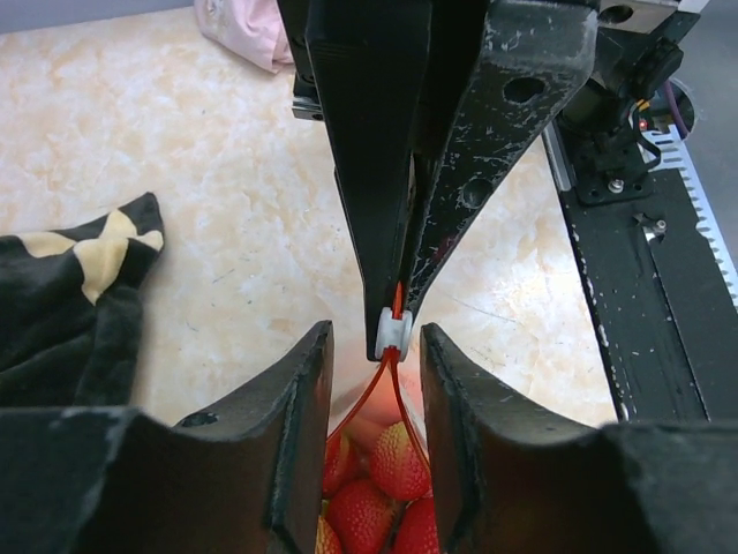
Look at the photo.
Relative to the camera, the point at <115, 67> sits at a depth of 538 mm.
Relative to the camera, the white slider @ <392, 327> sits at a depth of 146 mm.
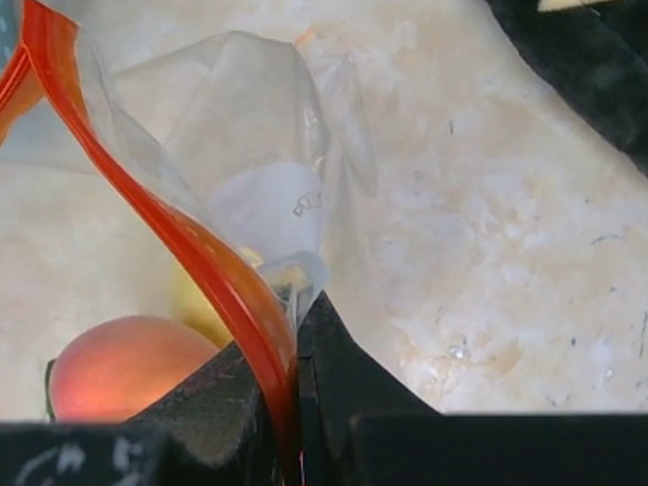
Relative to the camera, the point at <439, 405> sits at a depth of 360 mm.
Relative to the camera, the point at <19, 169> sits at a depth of 342 mm.
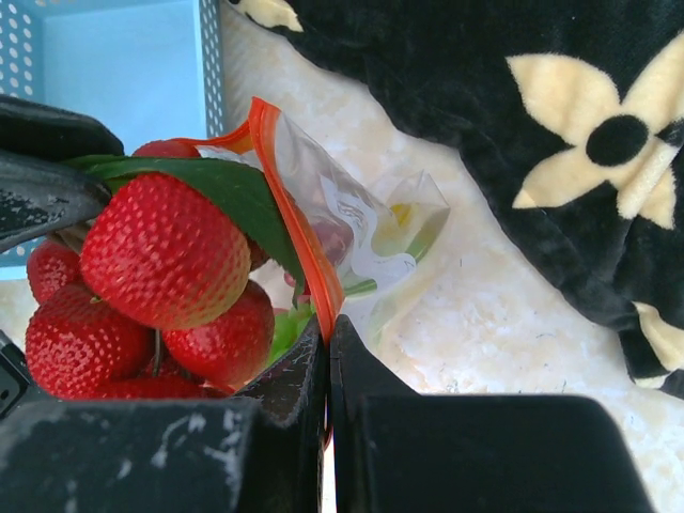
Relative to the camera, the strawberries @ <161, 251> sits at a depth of 95 mm.
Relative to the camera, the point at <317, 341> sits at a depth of 111 mm.
